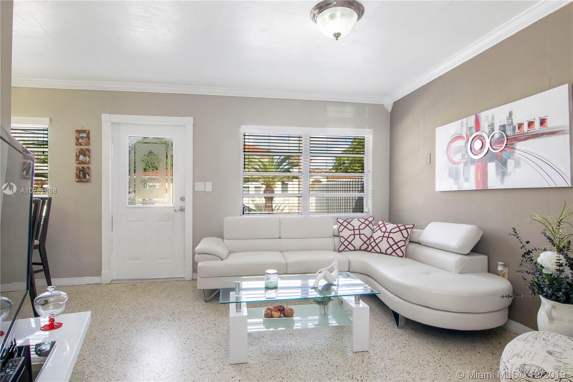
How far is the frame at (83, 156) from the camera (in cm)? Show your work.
Opposite edges: (82, 147), (82, 164)
Physical size ≈ 20.6 cm
Size in pixels = 164 − 147 = 17 px
Focal length ≈ 290 px
Depth = focal length × physical size / size in pixels = 290 × 20.6 / 17 = 351.4 cm
